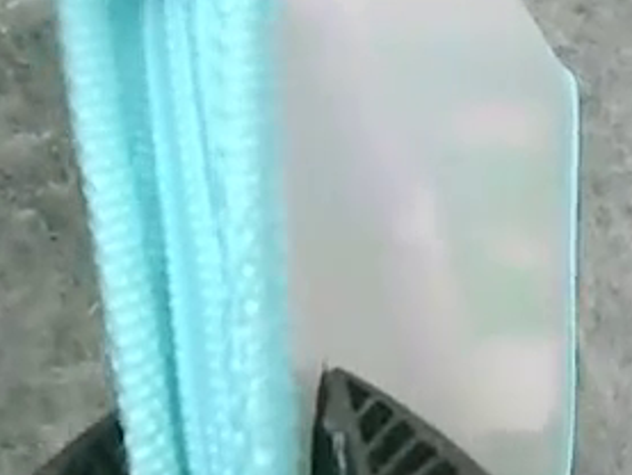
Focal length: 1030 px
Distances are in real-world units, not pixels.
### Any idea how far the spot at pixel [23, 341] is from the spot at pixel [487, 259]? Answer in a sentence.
The spot at pixel [23, 341] and the spot at pixel [487, 259] are 120 mm apart.

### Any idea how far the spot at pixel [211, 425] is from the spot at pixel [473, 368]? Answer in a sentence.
The spot at pixel [211, 425] and the spot at pixel [473, 368] are 166 mm apart.

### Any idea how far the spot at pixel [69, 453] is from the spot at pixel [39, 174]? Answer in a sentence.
The spot at pixel [69, 453] and the spot at pixel [39, 174] are 148 mm apart.

